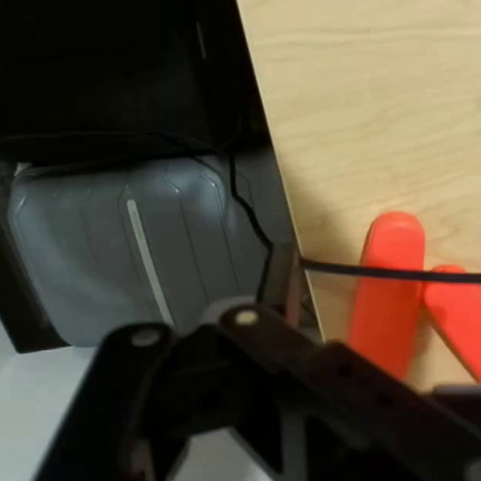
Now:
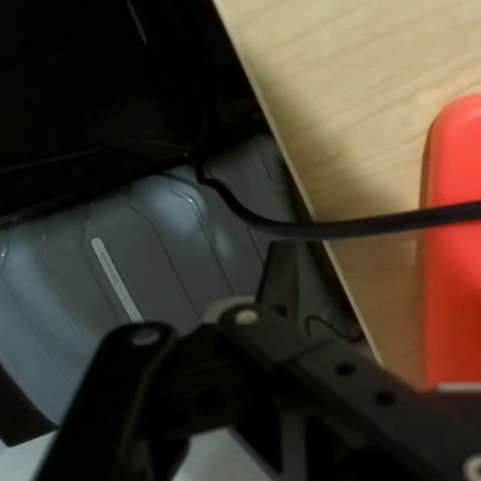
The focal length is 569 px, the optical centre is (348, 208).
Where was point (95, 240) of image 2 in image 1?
[130, 201]
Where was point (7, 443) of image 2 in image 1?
[18, 350]
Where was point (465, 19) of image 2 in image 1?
[399, 173]
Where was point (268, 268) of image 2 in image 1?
on the gripper
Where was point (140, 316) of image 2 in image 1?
[154, 269]
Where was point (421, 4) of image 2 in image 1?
[378, 162]
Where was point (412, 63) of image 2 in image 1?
[368, 189]
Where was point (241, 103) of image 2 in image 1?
hidden
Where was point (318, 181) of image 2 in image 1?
[308, 238]
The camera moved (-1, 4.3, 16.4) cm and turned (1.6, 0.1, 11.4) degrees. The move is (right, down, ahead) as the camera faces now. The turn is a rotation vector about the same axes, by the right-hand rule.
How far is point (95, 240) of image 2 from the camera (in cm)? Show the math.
Same point in image 1: (130, 201)
Lens distortion: small
Without the rotation = (130, 201) rotated by (-1.6, -0.1, -11.4) degrees = (133, 260)
Parallax in x = 133 - 95 = 38 px
Pixels from centre = 133 - 348 = -215 px
Depth = (focal length * move right - pixels from centre * move ahead) / parallax = (569 * (-1) - (-215) * 16.4) / 38 = (-569 - (-3526)) / 38 = 2957 / 38 = 77.8 cm
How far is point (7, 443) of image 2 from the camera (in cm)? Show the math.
Same point in image 1: (18, 350)
Lens distortion: small
Without the rotation = (18, 350) rotated by (-1.6, -0.1, -11.4) degrees = (50, 430)
Parallax in x = 50 - 7 = 43 px
Pixels from centre = 50 - 348 = -298 px
Depth = (focal length * move right - pixels from centre * move ahead) / parallax = (569 * (-1) - (-298) * 16.4) / 43 = (-569 - (-4887.2)) / 43 = 4318.2 / 43 = 100.4 cm
